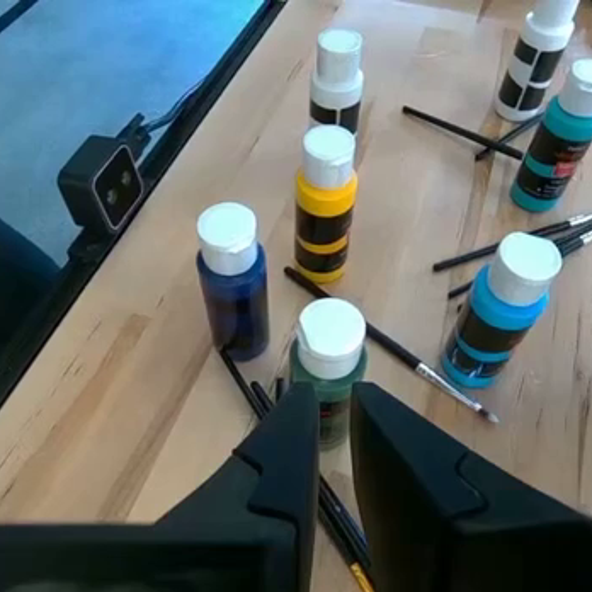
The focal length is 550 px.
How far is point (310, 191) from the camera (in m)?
0.294
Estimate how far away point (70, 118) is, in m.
1.746
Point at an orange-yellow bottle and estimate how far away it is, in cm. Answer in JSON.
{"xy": [324, 177], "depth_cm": 28.4}
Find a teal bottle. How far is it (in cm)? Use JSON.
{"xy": [574, 119], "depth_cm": 32.9}
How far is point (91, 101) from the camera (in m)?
1.793
